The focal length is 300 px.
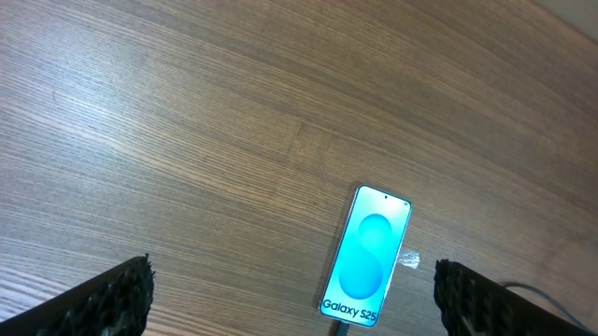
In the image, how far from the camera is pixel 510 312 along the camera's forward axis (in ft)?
0.22

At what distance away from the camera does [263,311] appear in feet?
1.02

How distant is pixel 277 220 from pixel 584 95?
18.70 inches

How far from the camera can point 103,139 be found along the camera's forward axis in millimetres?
281

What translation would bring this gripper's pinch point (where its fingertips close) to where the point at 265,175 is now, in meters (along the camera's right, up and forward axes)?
(-0.034, 0.027, 0.221)

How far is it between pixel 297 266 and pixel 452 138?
0.24 metres

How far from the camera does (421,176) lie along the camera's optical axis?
1.185ft

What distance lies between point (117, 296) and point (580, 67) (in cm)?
60.0

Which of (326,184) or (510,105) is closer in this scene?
(326,184)

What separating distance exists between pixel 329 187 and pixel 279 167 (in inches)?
2.32

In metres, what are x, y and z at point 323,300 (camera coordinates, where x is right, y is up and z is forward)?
(0.026, -0.138, 0.319)

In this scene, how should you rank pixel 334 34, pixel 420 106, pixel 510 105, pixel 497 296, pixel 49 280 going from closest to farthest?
pixel 497 296, pixel 49 280, pixel 334 34, pixel 420 106, pixel 510 105

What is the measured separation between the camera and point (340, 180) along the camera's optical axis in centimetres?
33.6

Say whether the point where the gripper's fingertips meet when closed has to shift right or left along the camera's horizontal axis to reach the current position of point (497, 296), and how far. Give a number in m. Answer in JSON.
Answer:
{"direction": "right", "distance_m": 0.048}

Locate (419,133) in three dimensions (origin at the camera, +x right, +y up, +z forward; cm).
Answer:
(14.4, 4.4, 36.3)

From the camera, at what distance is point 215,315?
0.30m

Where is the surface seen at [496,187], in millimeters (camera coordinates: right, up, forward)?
(254, -23, 387)

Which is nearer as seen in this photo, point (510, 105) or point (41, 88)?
point (41, 88)

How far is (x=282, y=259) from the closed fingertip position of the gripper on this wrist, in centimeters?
23.0

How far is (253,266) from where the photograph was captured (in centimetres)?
30.9

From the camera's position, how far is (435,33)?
14.74 inches

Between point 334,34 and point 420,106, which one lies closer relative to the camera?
point 334,34

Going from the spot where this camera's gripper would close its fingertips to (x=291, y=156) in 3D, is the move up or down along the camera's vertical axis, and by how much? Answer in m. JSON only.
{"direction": "up", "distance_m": 0.047}

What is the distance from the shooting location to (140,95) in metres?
0.29

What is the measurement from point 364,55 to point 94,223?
0.33m

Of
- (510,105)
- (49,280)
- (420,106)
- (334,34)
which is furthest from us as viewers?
(510,105)

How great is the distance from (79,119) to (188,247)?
0.16 meters
